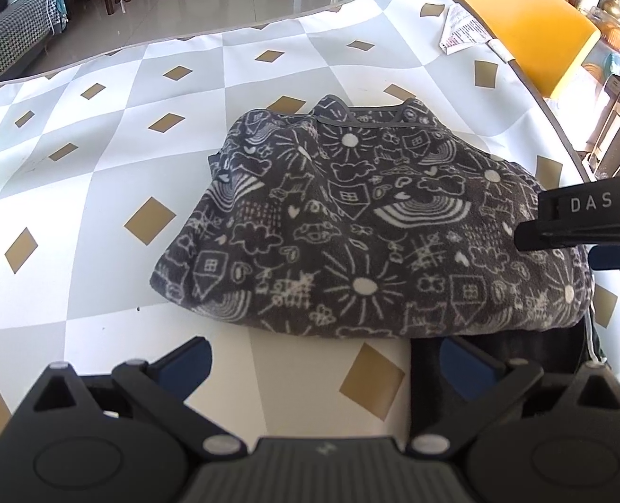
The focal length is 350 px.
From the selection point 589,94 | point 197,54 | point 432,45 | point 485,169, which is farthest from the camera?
point 589,94

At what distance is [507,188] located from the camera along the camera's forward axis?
0.934 feet

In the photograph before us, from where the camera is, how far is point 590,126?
2.492ft

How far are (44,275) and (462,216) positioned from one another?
384mm

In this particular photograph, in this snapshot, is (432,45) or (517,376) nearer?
(517,376)

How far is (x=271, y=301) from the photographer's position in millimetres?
227

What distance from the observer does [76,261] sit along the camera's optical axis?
0.284 m

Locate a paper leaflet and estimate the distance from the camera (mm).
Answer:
(465, 29), 454 mm

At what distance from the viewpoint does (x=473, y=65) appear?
45.7 centimetres

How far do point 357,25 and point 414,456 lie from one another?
0.744m

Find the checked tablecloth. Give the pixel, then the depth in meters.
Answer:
(81, 159), 0.375 meters

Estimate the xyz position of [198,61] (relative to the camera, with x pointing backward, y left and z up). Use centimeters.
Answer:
(-56.0, 20.8, 34.9)

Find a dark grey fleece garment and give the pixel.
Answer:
(365, 225)

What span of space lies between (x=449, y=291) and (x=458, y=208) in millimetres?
80

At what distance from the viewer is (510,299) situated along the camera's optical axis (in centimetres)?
22.4

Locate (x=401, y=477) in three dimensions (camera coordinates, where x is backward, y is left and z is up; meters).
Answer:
(-0.047, -0.014, -0.036)

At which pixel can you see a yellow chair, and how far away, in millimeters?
(531, 31), 381 millimeters

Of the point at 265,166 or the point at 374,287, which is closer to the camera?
the point at 374,287

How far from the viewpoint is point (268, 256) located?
0.816 ft

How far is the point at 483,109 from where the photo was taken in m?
0.456

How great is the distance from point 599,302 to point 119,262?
20.57 inches
